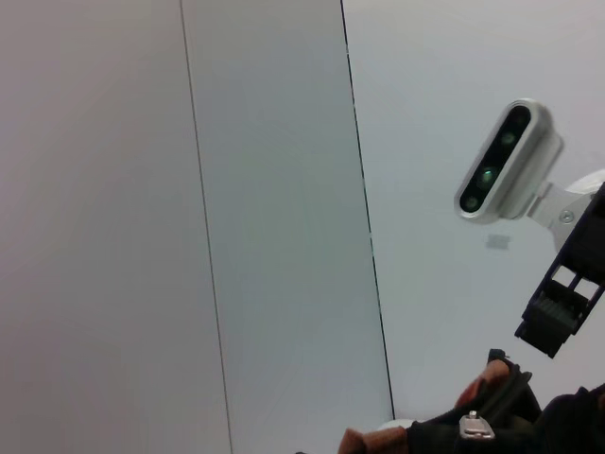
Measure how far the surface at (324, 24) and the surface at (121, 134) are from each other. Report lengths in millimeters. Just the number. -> 459
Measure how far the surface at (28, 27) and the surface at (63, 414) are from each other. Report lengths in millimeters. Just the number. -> 315
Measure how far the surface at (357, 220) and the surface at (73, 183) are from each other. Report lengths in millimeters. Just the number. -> 509
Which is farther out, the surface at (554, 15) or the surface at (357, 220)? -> surface at (357, 220)
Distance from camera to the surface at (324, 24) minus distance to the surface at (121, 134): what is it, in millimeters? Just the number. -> 343
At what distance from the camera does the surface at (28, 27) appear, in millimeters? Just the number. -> 476
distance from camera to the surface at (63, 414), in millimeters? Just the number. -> 461
